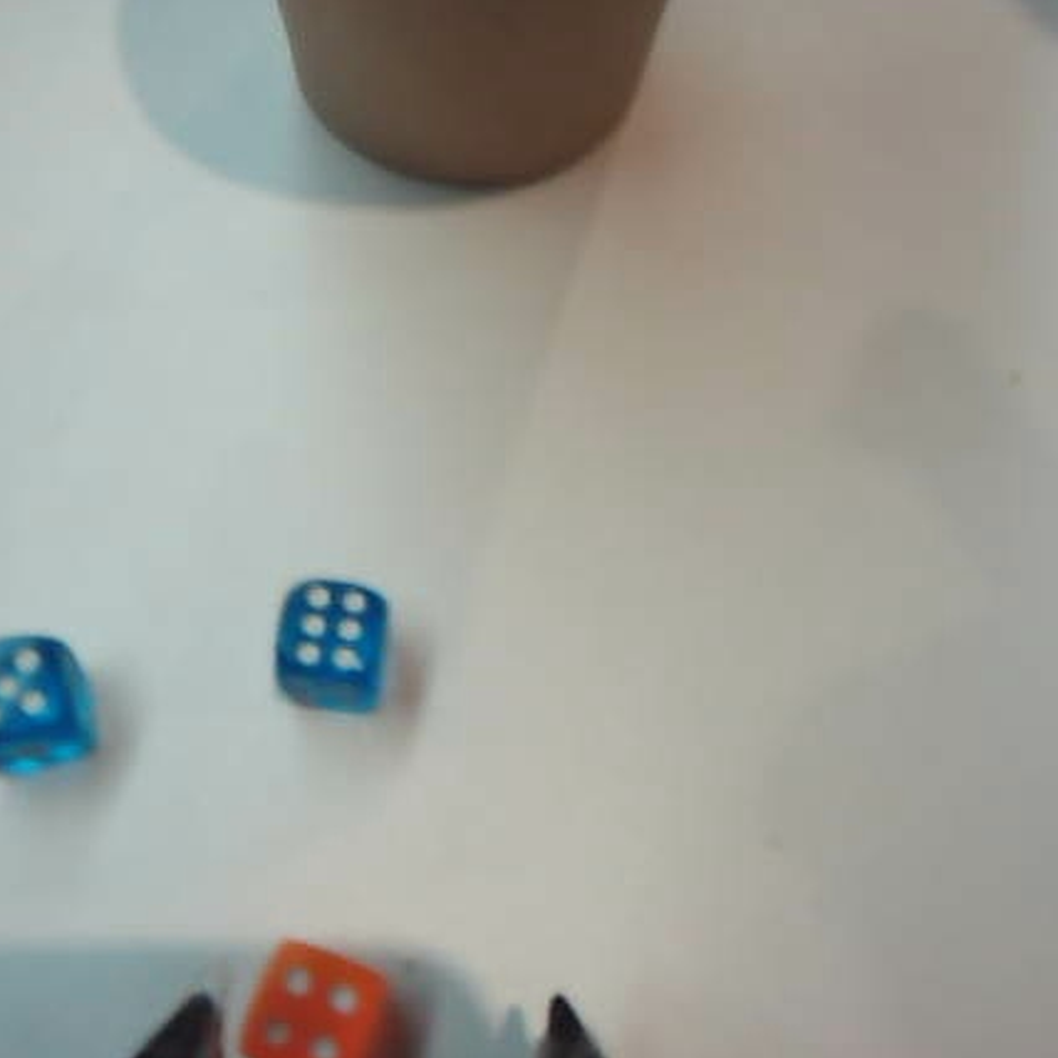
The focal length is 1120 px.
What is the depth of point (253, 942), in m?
0.122
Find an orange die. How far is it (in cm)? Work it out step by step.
Pixel: (313, 1022)
Edges: (253, 998), (378, 1040)
Span in pixels = √((378 − 253)² + (1040 − 998)²) = 132 px
Real span ≈ 1.3 cm
Distance = focal length × real span ÷ span in pixels = 1120 × 1.3 ÷ 132 = 11.0 cm
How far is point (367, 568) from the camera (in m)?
0.140
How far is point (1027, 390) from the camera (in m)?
0.156
